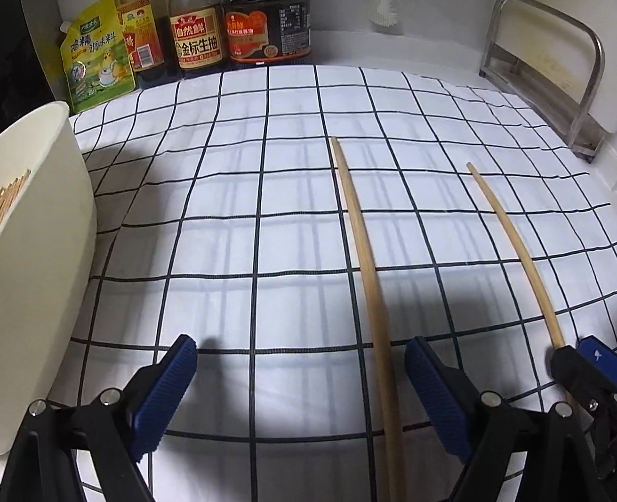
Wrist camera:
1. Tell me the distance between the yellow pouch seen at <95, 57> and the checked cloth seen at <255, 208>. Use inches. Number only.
15.5
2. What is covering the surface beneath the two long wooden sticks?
A white cloth with black grid lines
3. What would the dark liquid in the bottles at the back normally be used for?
Seasoning food
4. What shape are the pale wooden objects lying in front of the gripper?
Long, thin and straight
